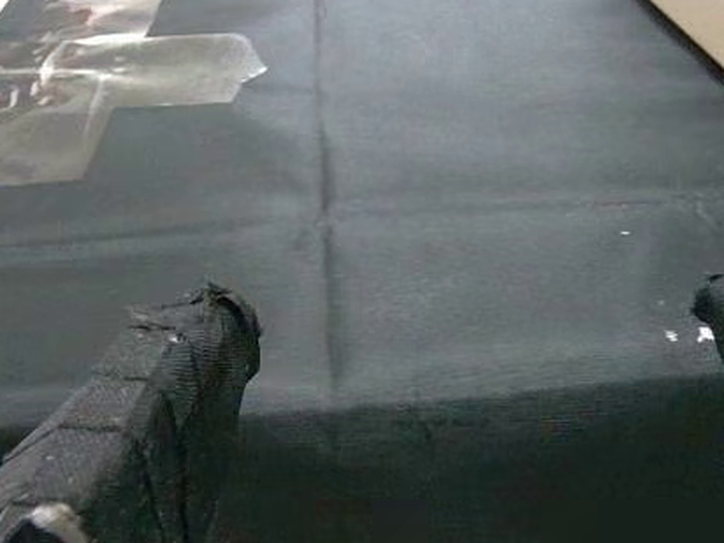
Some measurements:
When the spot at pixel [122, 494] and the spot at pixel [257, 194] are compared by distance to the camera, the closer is the spot at pixel [122, 494].
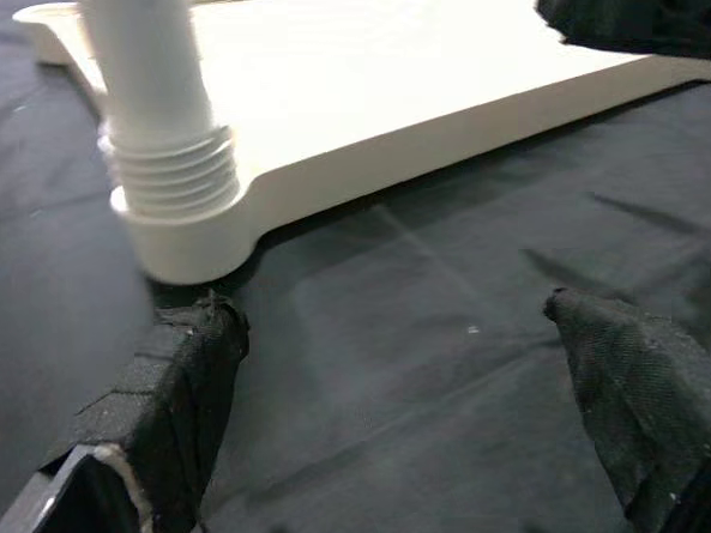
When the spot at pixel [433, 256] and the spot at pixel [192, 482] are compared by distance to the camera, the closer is the spot at pixel [192, 482].
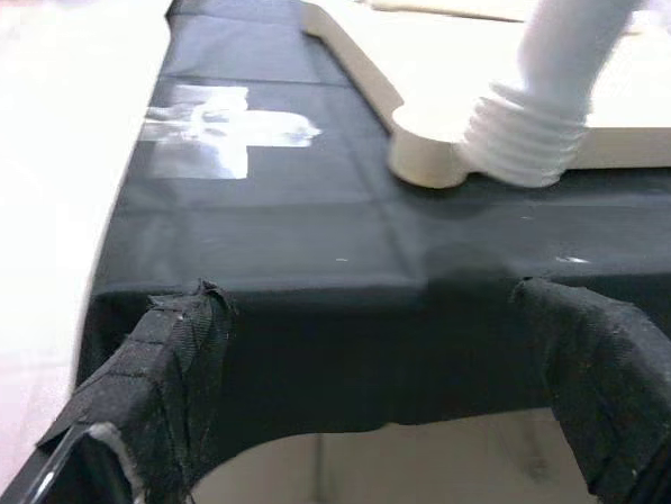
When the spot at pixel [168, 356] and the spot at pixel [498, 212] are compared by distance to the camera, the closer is the spot at pixel [168, 356].
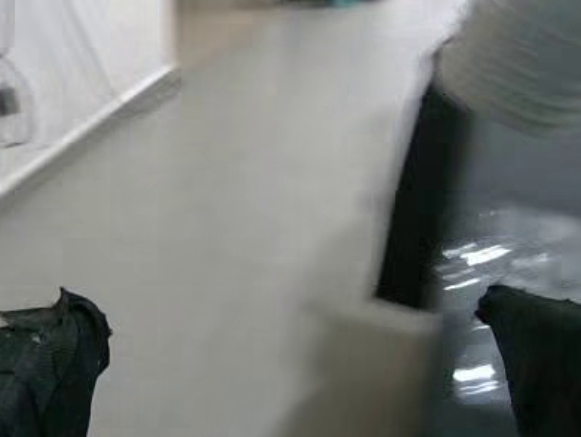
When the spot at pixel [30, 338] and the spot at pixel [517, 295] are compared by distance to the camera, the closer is the spot at pixel [30, 338].
